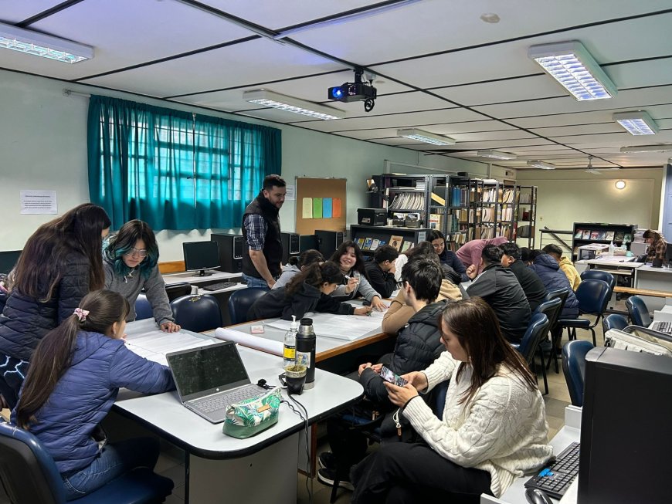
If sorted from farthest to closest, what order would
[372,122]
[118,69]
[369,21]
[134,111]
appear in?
[372,122], [134,111], [118,69], [369,21]

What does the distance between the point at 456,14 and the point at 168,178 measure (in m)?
3.59

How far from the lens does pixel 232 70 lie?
12.3ft

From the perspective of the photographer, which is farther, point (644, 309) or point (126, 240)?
point (644, 309)

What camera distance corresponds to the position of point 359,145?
775cm

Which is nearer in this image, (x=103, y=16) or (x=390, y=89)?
(x=103, y=16)

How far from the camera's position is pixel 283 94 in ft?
15.0

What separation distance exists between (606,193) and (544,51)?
464 inches

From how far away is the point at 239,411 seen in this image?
1.70m

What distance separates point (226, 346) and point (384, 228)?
527 centimetres

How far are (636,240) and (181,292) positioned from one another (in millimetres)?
7863

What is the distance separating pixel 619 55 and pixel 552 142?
474cm

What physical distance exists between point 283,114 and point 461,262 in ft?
8.81

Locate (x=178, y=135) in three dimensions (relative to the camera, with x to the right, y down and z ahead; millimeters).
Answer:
(-1673, -1241, 5215)

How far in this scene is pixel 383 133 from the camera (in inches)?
272

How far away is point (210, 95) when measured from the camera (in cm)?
470

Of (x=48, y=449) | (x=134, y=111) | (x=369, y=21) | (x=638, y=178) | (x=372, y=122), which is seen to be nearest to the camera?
(x=48, y=449)

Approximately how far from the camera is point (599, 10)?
2.38 meters

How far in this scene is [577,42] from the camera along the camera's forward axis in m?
2.83

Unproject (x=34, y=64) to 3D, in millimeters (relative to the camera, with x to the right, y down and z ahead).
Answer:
(-2288, -1424, 3717)

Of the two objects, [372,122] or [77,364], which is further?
[372,122]

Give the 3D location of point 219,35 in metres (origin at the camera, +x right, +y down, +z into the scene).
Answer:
(-0.69, -1.29, 2.91)

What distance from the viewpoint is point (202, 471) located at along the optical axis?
1.94m
